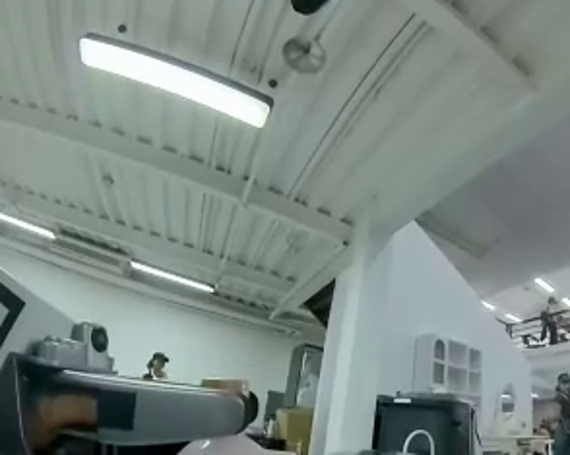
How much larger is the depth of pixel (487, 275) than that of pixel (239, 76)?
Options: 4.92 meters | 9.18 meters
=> 4.92 meters
